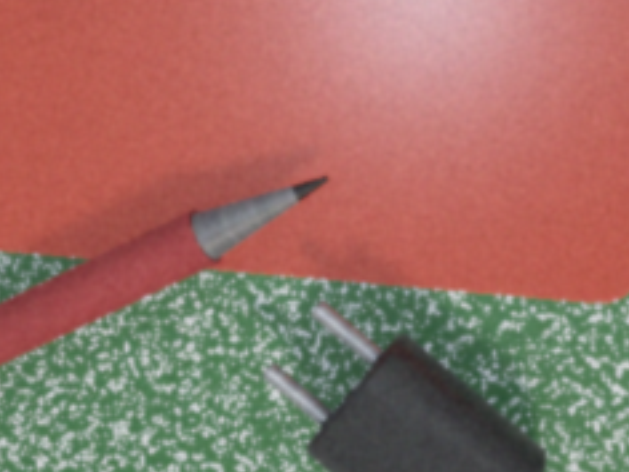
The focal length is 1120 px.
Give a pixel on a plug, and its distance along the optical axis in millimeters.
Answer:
(419, 446), 237 millimeters

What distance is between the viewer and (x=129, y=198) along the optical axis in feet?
0.897

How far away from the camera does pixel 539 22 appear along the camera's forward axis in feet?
0.799

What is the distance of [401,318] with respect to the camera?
26.1 centimetres

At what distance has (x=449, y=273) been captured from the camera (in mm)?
257

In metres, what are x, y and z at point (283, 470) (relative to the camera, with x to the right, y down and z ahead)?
(-0.007, 0.058, 0.275)

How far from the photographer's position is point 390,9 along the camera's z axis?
0.824 ft

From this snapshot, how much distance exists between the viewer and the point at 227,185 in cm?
26.7

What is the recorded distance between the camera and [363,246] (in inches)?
10.27

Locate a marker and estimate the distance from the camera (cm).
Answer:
(57, 308), 26.7 cm

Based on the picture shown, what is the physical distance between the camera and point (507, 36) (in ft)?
0.806
